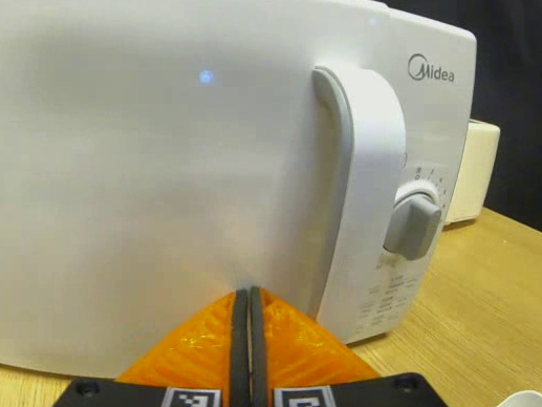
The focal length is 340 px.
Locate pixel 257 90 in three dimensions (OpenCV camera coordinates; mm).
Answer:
(-5, -47, 117)

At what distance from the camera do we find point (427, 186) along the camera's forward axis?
0.551ft

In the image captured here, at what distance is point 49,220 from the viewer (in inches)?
4.47

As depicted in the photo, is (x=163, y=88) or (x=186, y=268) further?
(x=186, y=268)

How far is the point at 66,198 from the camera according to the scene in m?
0.112

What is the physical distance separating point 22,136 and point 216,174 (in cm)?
7.7

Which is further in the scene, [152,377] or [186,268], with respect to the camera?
[186,268]

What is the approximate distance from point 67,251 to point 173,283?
49 mm

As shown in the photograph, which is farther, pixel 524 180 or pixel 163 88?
pixel 524 180

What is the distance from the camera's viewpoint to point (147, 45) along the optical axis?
9.7cm

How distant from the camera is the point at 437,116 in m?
0.153

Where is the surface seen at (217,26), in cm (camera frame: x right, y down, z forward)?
(-1.8, -7.0, 10.1)

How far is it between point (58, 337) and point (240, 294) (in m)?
0.105

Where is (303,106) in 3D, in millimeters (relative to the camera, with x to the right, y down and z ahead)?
(13, -42, 125)

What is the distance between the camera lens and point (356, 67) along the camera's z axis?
12.6 centimetres

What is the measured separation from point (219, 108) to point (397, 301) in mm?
188

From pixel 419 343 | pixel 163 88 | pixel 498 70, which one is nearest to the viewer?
pixel 163 88

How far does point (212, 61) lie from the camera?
0.107 meters

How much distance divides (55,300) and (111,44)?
13.2cm

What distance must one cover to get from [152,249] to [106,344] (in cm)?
7.9

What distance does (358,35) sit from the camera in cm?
12.0

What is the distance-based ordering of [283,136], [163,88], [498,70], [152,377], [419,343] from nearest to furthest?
[152,377] → [163,88] → [283,136] → [419,343] → [498,70]

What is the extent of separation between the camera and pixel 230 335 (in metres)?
0.112
